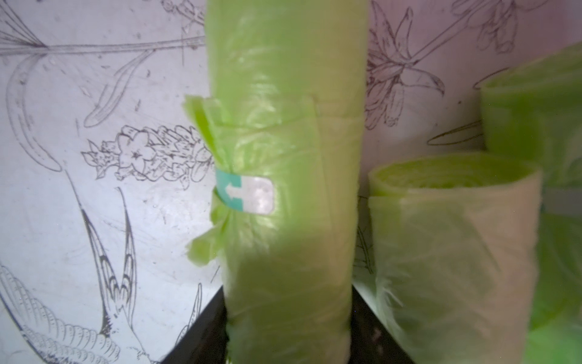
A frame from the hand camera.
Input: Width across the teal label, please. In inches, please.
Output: 0.4 inches
